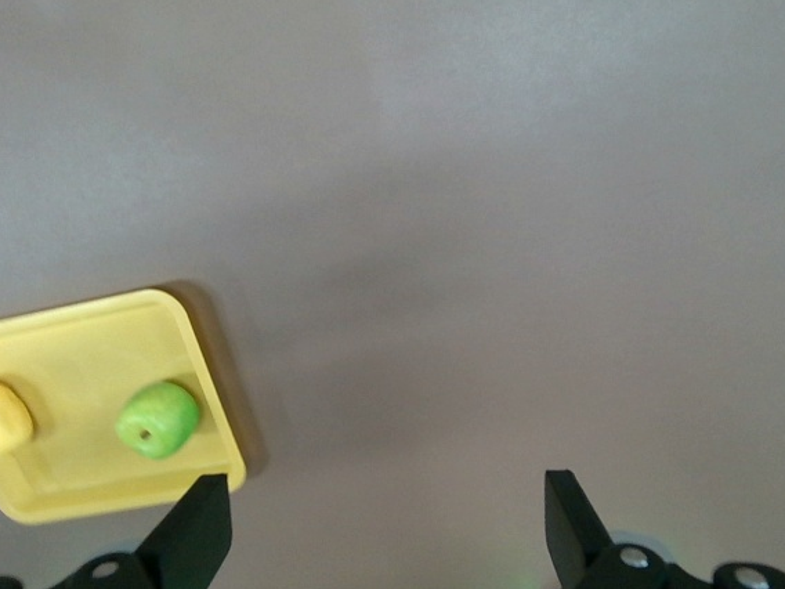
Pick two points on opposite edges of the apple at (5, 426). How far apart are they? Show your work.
True size ≈ 7.7 cm
Opposite edges: (5, 386), (5, 452)
Size in pixels = 452 - 386 = 66 px
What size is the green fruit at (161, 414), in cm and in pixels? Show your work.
True size ≈ 8.0 cm
Opposite edges: (137, 451), (180, 387)
Size in pixels = √((180 - 137)² + (451 - 387)²) = 77 px
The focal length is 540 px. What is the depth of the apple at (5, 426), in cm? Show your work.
Depth = focal length · true size / size in pixels = 540 · 7.7 / 66 = 63.0 cm
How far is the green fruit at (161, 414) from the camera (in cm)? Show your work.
Depth = focal length · true size / size in pixels = 540 · 8.0 / 77 = 56.1 cm
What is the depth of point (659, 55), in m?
0.491
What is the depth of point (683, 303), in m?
0.565
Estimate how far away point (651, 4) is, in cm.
47.8
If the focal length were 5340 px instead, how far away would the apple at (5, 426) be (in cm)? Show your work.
Depth = focal length · true size / size in pixels = 5340 · 7.7 / 66 = 623.0 cm
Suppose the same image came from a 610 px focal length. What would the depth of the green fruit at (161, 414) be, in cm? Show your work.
Depth = focal length · true size / size in pixels = 610 · 8.0 / 77 = 63.4 cm
